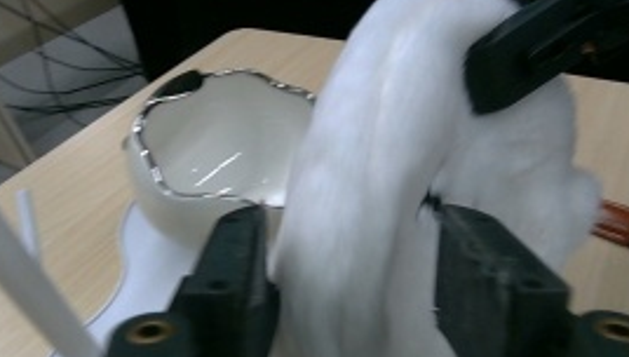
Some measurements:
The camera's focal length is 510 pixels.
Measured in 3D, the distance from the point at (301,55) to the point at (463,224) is 21.6 inches.
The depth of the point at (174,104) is 12.6 inches.
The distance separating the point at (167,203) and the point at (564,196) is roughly 7.9 inches.
